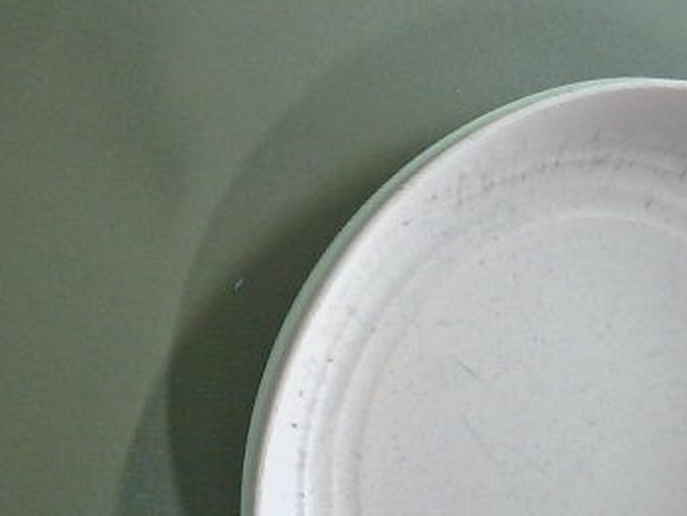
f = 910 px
The estimated depth of the spot at 597,167 from the camera is 27 centimetres.
Comparing how far the spot at 18,344 and the spot at 601,185 are from the camera, the farther is the spot at 601,185.
From the spot at 474,250 to the spot at 350,77 it is 6 centimetres.
The depth of the spot at 350,77 is 26 centimetres.
The spot at 389,277 is at a depth of 26 centimetres.
In the comparison between the spot at 57,30 and the spot at 474,250, the closer to the camera is the spot at 57,30.
